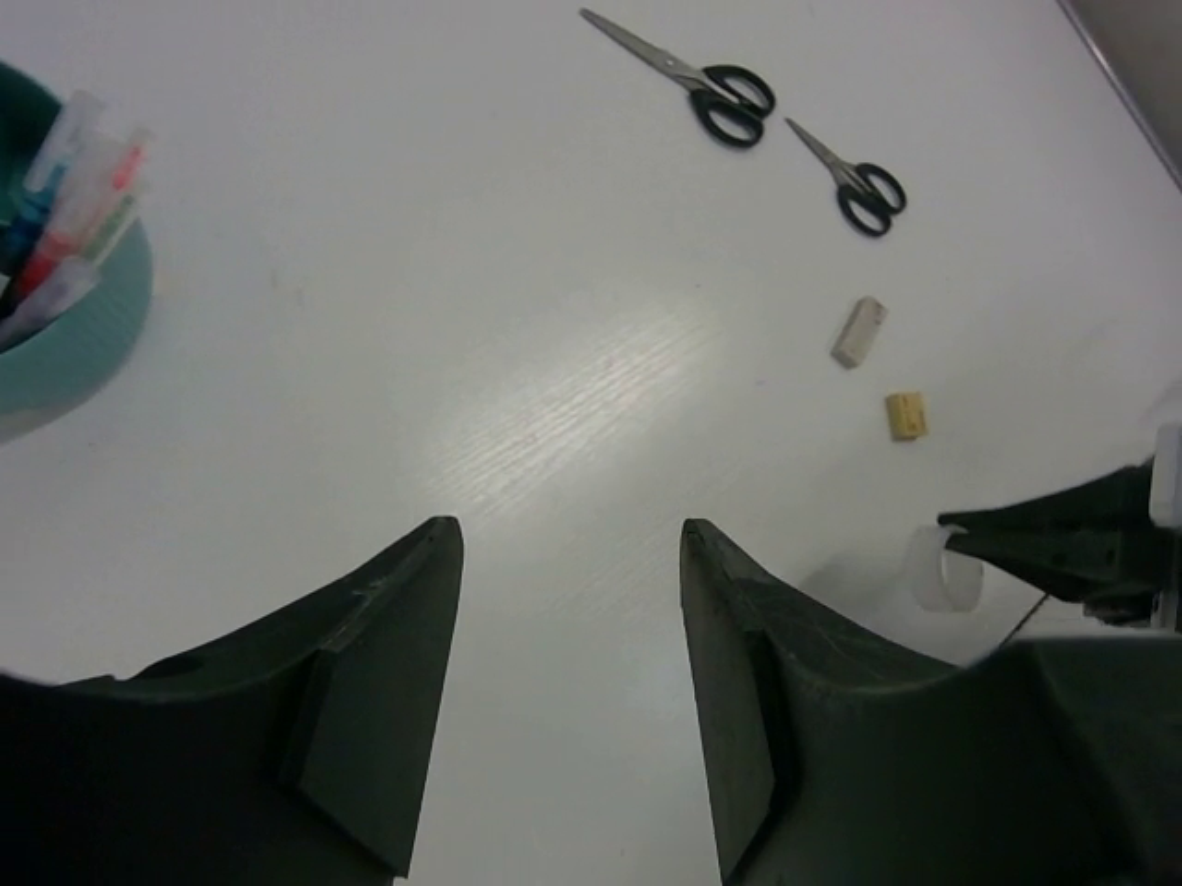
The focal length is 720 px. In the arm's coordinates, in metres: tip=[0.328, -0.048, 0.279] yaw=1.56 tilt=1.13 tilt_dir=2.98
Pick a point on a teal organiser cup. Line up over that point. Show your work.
Teal organiser cup: pixel (63, 364)
Spot straight below the gripper: (440, 584)
Offset right in the image ≈ -0.179 m
Offset up in the image ≈ 0.093 m
Image right, in the arm's axes = (cos(yaw), sin(yaw)) = (cos(1.56), sin(1.56)) = (0.011, 1.000)
Image up, in the arm's axes = (-sin(yaw), cos(yaw)) = (-1.000, 0.011)
Move = offset right · image right + offset up · image up = -0.179 · (0.011, 1.000) + 0.093 · (-1.000, 0.011) = (-0.095, -0.178) m
Target = tip + move = (0.328, -0.048) + (-0.095, -0.178) = (0.233, -0.226) m
Distance to move = √((-0.095)² + (-0.178)²) = 0.202 m
Lined up before moving (within 0.02 m)? 0.202 ≥ 0.02, so no
